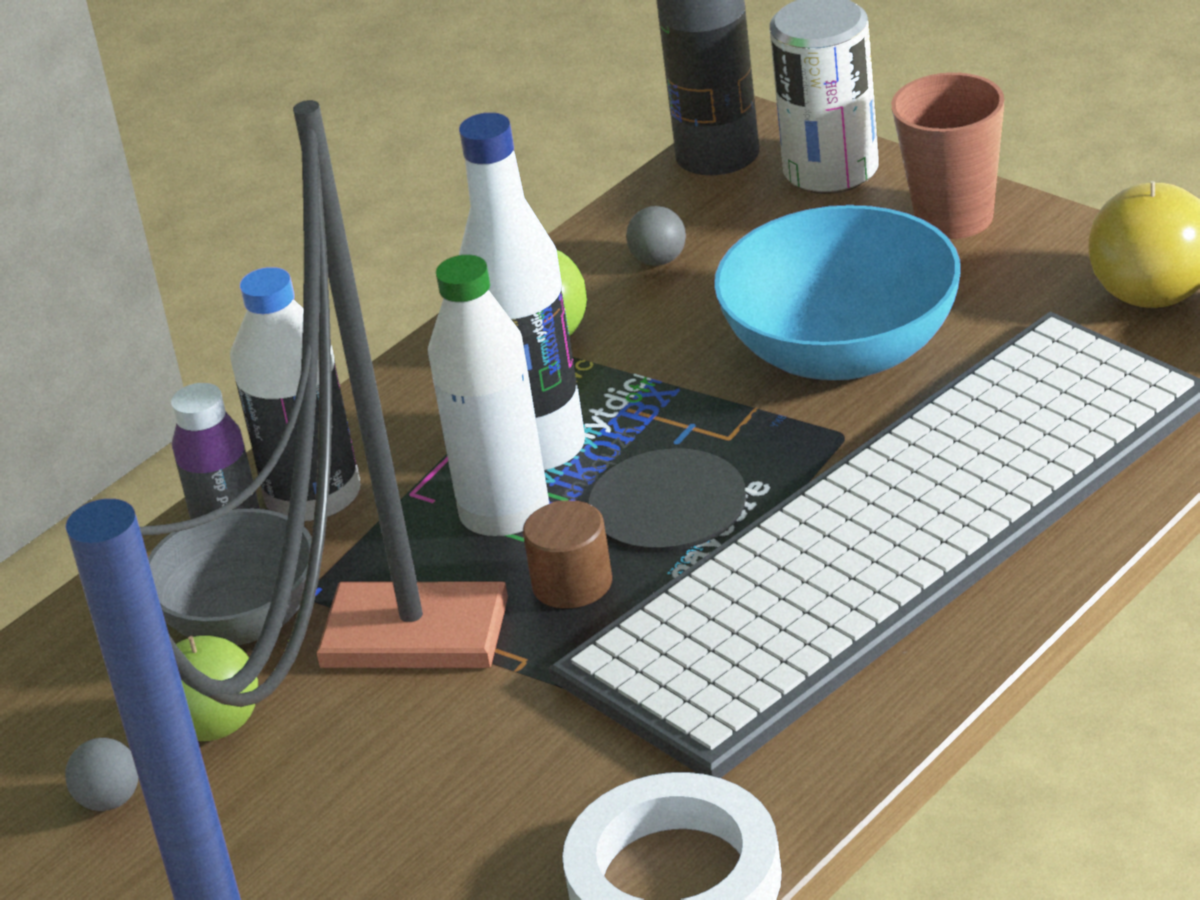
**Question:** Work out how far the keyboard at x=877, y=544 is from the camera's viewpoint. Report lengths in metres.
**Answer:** 1.73 metres

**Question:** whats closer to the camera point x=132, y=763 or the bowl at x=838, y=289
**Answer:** point x=132, y=763

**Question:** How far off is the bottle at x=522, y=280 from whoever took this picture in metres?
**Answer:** 1.77 metres

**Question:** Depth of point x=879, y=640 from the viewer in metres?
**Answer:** 1.67 metres

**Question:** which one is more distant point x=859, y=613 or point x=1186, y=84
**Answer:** point x=1186, y=84

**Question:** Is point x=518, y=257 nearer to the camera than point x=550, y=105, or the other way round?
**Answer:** point x=518, y=257

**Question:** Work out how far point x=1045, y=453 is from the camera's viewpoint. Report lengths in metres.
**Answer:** 1.78 metres

